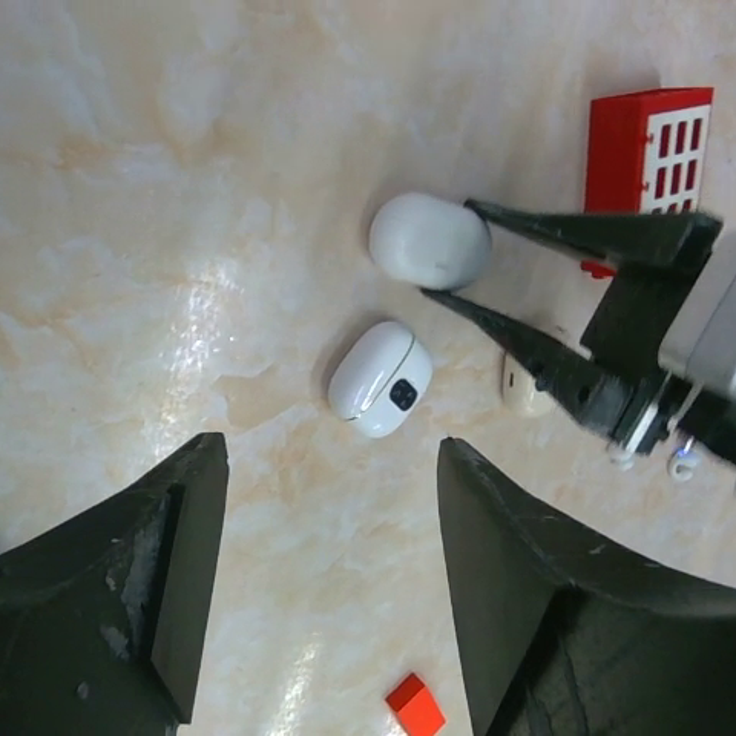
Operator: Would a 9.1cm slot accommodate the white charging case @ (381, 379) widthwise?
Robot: yes
